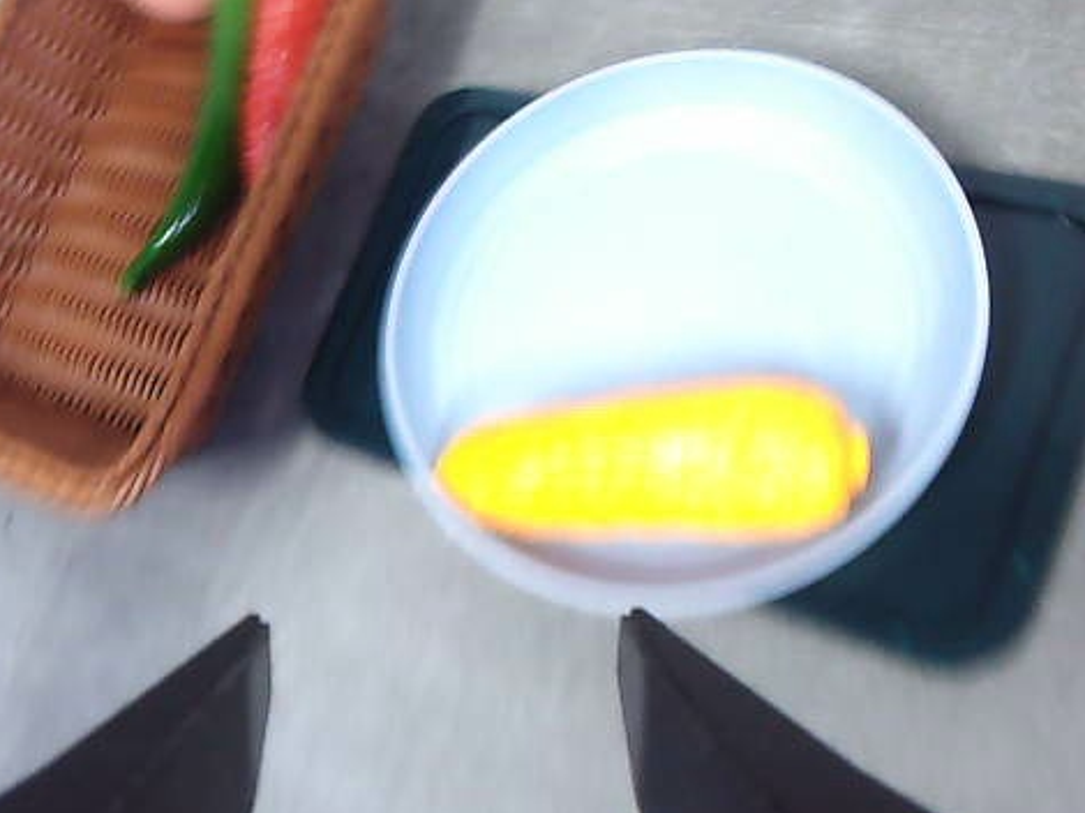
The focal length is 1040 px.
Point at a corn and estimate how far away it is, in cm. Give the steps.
Location: (654, 460)
Opposite edges: (437, 482), (868, 454)
Size in the image = sqrt((868 - 437)^2 + (482 - 454)^2) = 432 px
True size ≈ 13.5 cm
Depth = focal length * true size / size in the image = 1040 * 13.5 / 432 = 32.5 cm
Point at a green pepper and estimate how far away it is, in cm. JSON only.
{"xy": [204, 158], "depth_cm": 44.4}
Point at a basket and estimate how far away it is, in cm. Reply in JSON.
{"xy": [33, 218], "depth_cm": 50.4}
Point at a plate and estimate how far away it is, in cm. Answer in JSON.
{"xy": [700, 218], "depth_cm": 37.9}
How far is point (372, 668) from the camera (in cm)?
38.4
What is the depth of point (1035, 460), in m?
0.317
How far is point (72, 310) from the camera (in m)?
0.485
